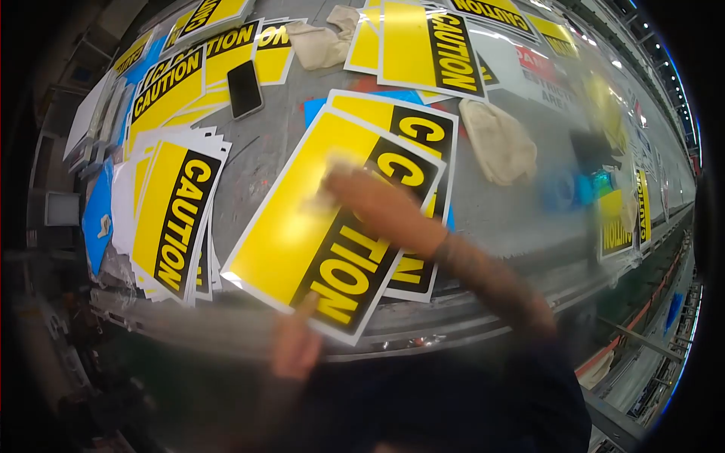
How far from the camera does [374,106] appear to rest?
380 millimetres

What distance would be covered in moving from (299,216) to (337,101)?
0.731ft

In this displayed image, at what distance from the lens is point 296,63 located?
0.406 metres

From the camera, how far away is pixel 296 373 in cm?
28.5

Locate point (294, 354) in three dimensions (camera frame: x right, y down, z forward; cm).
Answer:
(-8.8, 18.1, 29.0)

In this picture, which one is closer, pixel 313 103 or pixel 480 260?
pixel 480 260

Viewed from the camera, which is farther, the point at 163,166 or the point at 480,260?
the point at 163,166

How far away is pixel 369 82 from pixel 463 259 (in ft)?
1.226

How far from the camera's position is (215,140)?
405 millimetres

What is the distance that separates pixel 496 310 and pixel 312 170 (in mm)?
378

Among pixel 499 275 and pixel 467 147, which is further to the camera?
pixel 467 147

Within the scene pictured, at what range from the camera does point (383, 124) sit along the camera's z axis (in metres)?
0.380

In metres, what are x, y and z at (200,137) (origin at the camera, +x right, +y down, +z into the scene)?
(-0.345, -0.203, 0.404)

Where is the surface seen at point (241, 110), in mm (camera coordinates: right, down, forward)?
(-241, -249, 399)

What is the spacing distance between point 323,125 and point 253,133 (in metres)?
0.154

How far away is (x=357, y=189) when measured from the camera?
32.9cm

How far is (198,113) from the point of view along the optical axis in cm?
40.6

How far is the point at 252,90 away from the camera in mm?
393

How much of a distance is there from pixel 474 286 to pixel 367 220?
0.189 metres

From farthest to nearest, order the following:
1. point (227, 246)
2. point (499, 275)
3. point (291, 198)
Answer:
point (227, 246)
point (291, 198)
point (499, 275)

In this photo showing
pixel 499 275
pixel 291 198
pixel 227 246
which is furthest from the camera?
pixel 227 246

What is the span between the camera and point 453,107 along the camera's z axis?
1.294ft

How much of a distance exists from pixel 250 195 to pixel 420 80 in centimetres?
41.1
